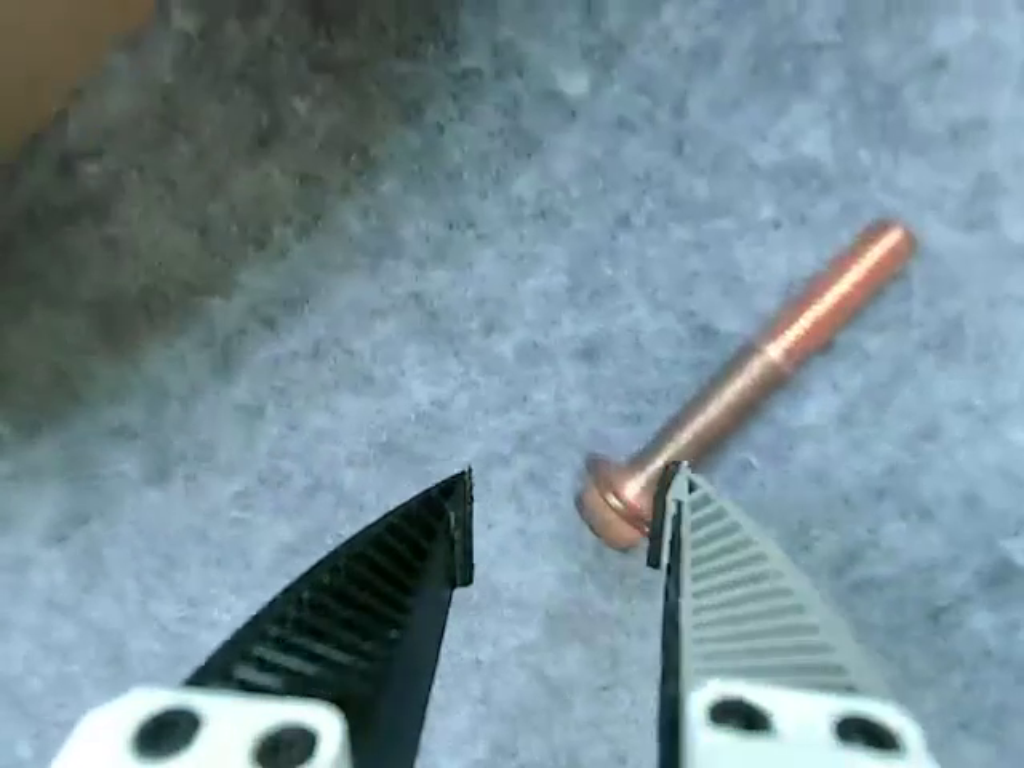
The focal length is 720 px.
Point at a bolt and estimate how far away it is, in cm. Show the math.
Position in the image: (744, 376)
Opposite edges: (589, 526), (884, 220)
Apparent size = sqrt((884 - 589)^2 + (526 - 220)^2) = 425 px
Real size ≈ 7.7 cm
Depth = focal length * real size / apparent size = 720 * 7.7 / 425 = 13.0 cm
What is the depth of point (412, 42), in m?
0.114
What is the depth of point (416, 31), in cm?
11.4
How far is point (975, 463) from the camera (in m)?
0.141
